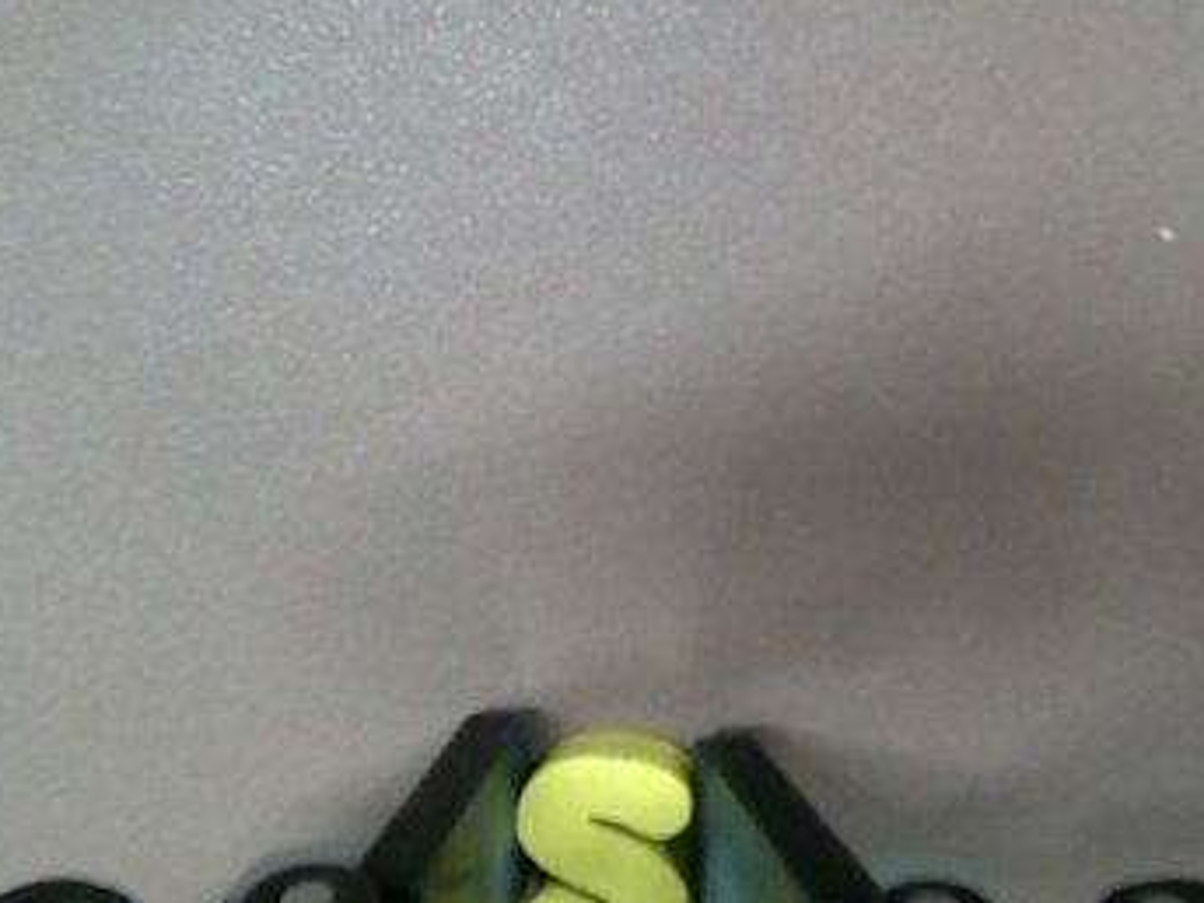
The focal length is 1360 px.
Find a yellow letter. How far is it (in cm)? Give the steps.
Location: (607, 796)
Edge pixels: (526, 852), (670, 852)
Span in pixels = 670 - 526 = 144 px
Real span ≈ 1.6 cm
Depth = focal length * real span / span in pixels = 1360 * 1.6 / 144 = 15.1 cm
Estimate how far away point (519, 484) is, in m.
0.156
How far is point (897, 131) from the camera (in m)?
0.151
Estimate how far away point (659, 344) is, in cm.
15.4
